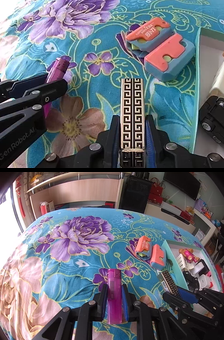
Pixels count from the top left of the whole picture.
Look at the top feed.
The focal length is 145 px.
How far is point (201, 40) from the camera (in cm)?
18.9
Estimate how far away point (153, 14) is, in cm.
23.5
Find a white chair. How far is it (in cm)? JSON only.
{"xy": [221, 80], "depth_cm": 12.5}
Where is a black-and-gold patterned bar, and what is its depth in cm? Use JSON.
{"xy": [132, 116], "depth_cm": 11.3}
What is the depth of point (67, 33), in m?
0.215
